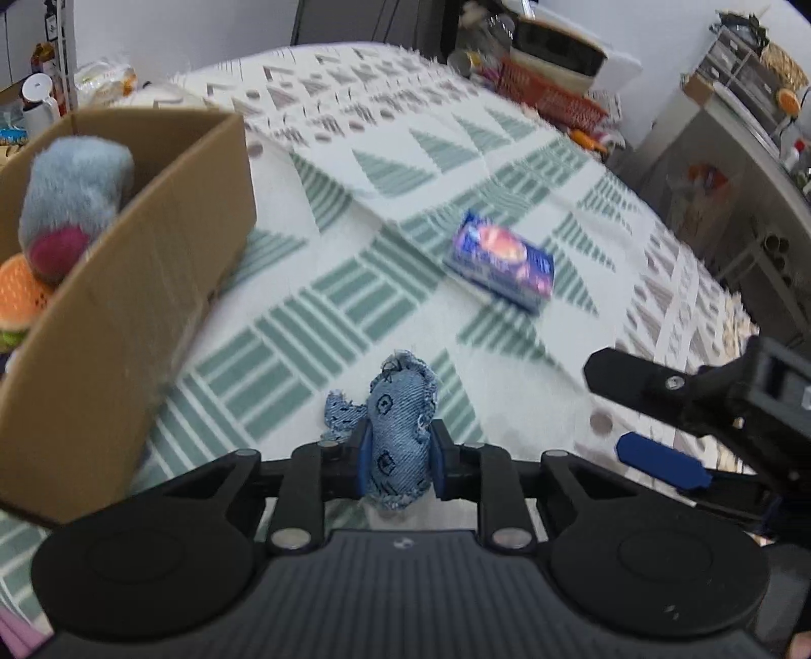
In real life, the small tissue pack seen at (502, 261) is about 7 cm long.
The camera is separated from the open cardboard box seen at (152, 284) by 12 cm.
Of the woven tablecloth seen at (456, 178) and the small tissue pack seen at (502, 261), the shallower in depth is the small tissue pack.
